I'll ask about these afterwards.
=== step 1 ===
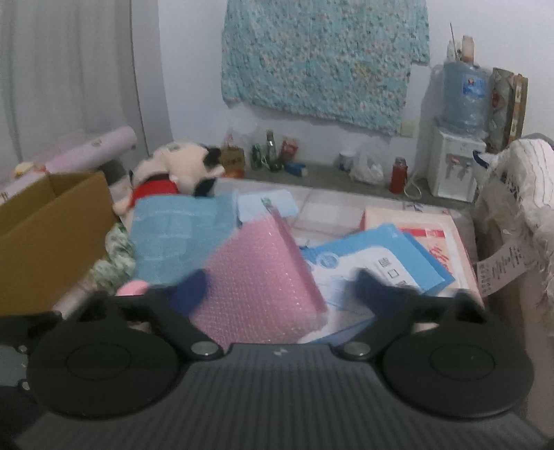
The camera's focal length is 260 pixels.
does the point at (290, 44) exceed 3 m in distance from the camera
No.

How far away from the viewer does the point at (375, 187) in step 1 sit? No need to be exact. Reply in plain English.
That's 1.5 m.

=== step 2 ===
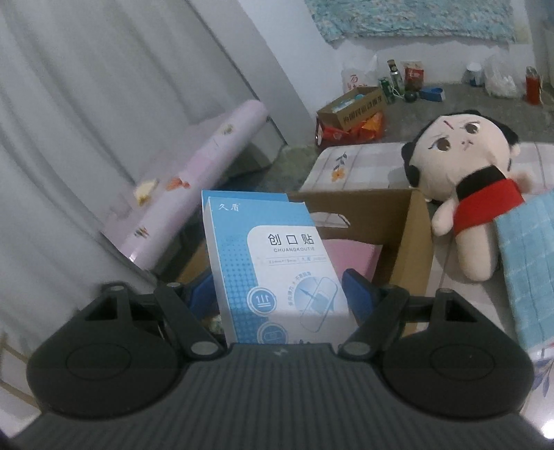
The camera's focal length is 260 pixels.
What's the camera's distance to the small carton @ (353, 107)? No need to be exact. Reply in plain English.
1.3 m.

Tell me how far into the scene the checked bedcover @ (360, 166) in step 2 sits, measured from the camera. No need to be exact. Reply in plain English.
Maybe 0.5 m.

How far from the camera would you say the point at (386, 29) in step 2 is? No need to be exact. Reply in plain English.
It's about 1.0 m away.

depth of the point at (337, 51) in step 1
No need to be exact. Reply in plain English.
Somewhere near 1.2 m.

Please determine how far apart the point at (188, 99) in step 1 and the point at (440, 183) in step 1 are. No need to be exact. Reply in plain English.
About 1.5 m.

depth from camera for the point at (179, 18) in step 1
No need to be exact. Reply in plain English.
About 1.1 m.

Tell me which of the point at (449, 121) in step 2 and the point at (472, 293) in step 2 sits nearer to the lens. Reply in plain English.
The point at (472, 293) in step 2.

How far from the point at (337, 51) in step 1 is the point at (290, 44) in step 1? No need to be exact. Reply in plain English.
I get 0.3 m.

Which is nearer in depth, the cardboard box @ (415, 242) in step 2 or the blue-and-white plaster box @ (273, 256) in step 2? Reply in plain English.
The blue-and-white plaster box, by the look of it.

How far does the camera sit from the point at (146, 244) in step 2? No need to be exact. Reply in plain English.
The camera is 0.7 m from the point at (146, 244) in step 2.

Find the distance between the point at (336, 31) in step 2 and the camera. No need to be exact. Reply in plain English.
About 1.2 m from the camera.

